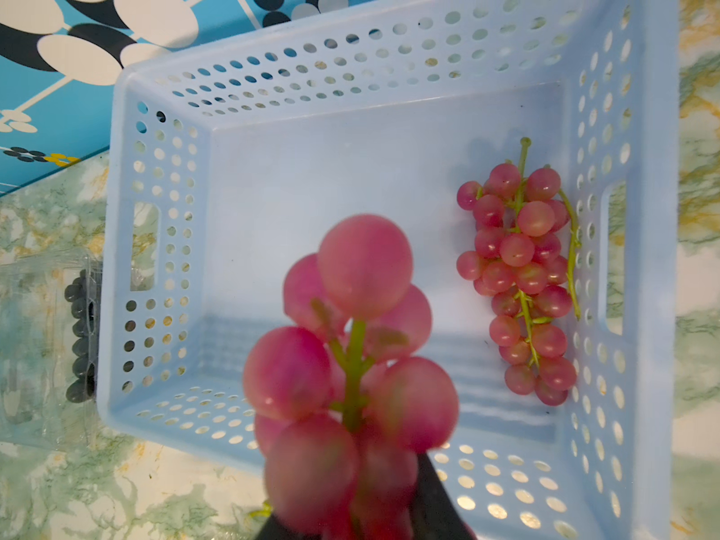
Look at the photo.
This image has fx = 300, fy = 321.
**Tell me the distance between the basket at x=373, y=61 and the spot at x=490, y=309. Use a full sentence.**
A string stretched from the basket at x=373, y=61 to the spot at x=490, y=309 would measure 17.9cm.

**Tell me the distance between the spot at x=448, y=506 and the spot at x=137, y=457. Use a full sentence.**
A string stretched from the spot at x=448, y=506 to the spot at x=137, y=457 would measure 38.8cm.

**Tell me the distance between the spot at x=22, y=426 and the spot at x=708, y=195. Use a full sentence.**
A string stretched from the spot at x=22, y=426 to the spot at x=708, y=195 would measure 71.2cm.

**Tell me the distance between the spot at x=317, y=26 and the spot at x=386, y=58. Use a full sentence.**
A string stretched from the spot at x=317, y=26 to the spot at x=386, y=58 would measure 4.9cm.

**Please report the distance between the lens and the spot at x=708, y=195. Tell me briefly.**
The spot at x=708, y=195 appears at a camera distance of 18.3cm.

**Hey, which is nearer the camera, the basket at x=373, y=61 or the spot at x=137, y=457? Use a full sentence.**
Between the spot at x=137, y=457 and the basket at x=373, y=61, the nearer to the camera turns out to be the basket at x=373, y=61.

